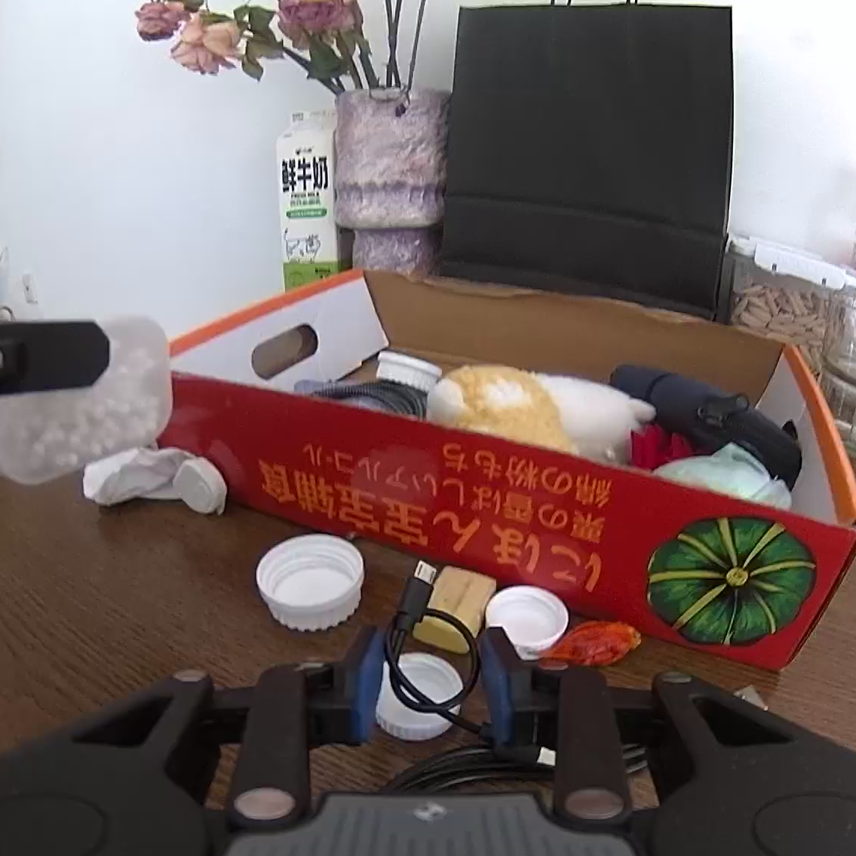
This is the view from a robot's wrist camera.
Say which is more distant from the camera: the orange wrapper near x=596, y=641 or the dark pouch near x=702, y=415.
The dark pouch.
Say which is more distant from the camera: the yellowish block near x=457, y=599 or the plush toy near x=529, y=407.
The plush toy.
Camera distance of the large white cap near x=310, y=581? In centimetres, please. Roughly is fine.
21 centimetres.
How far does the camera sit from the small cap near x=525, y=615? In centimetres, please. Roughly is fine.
20 centimetres.
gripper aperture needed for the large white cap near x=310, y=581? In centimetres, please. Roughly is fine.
4 centimetres.
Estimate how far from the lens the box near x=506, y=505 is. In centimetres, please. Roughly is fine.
20 centimetres.
